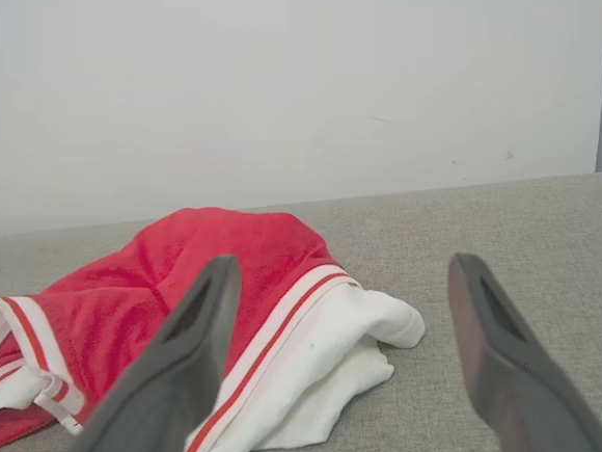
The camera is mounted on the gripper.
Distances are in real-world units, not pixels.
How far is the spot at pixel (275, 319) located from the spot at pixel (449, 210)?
0.19 m

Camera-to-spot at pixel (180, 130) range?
0.61 m

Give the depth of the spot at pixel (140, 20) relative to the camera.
0.55 m

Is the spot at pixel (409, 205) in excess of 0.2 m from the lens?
Yes

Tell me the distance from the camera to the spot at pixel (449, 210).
0.39 m

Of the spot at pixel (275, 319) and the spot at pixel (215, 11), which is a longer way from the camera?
The spot at pixel (215, 11)

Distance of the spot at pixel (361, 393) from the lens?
0.26 m

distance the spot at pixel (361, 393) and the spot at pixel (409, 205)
0.20 m

